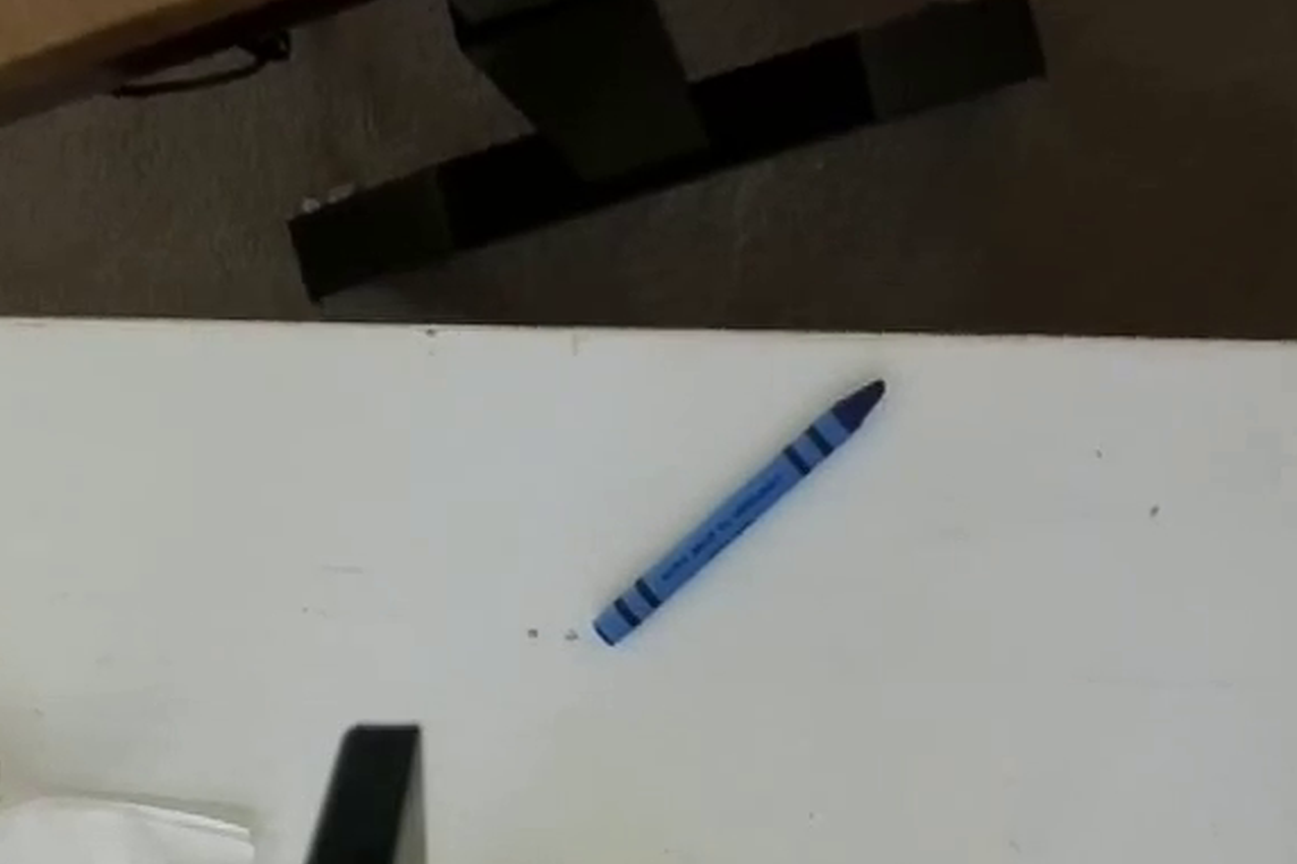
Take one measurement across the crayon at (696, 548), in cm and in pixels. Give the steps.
Actual span: about 8.7 cm
Edges: (597, 638), (882, 383)
Span in the image = sqrt((882 - 597)^2 + (638 - 383)^2) = 382 px
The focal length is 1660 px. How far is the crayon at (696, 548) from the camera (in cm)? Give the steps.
Distance = focal length * actual span / span in the image = 1660 * 8.7 / 382 = 37.8 cm
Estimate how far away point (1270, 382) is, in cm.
36.6
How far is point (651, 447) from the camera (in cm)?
38.9
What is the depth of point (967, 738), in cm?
38.1
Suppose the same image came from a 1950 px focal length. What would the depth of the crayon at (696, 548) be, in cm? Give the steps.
Distance = focal length * actual span / span in the image = 1950 * 8.7 / 382 = 44.4 cm
